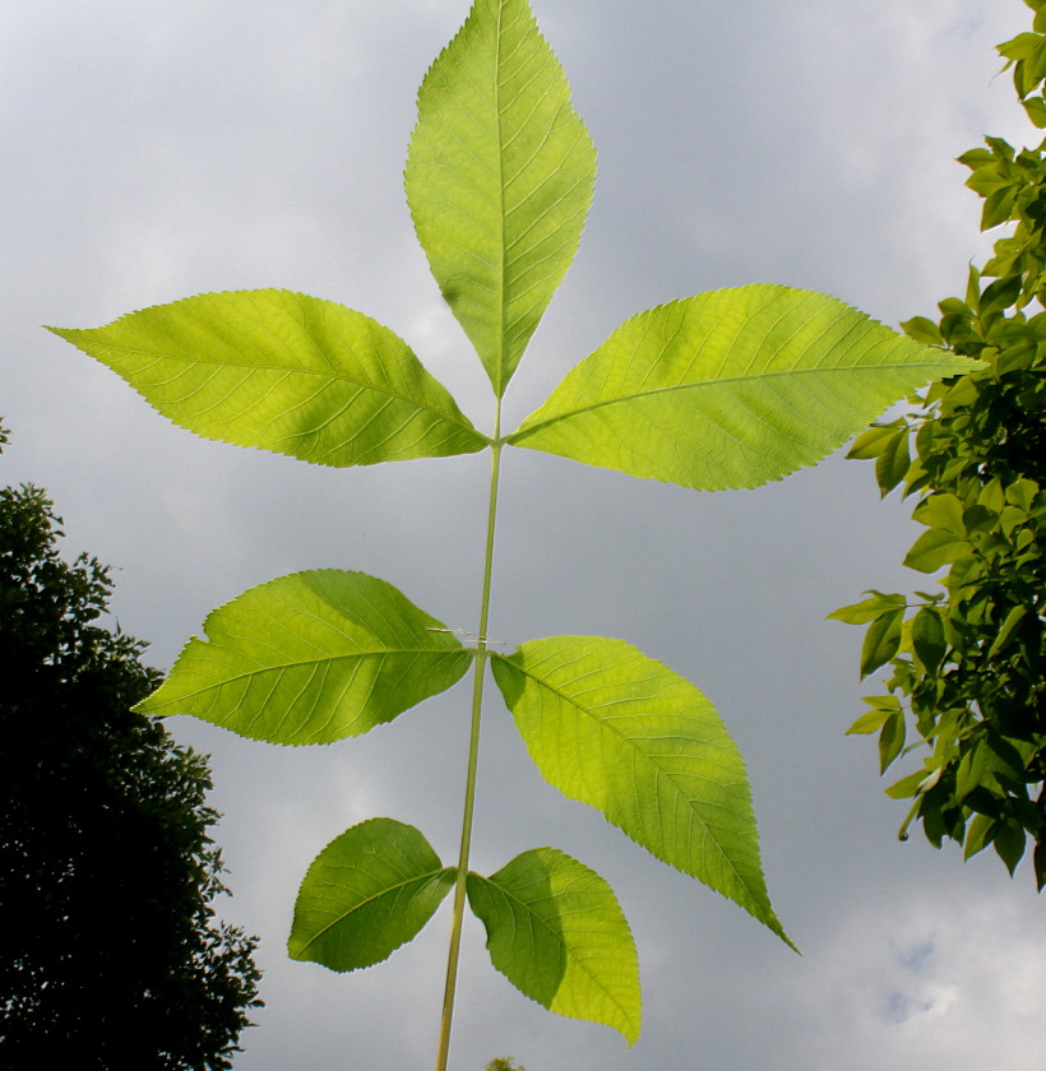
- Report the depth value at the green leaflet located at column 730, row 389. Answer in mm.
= 342
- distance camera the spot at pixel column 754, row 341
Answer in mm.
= 340
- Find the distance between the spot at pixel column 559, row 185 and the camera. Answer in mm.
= 349
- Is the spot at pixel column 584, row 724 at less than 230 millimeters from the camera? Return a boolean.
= False
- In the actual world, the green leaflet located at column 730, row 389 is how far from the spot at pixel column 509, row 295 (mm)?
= 65
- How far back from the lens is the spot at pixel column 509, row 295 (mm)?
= 357
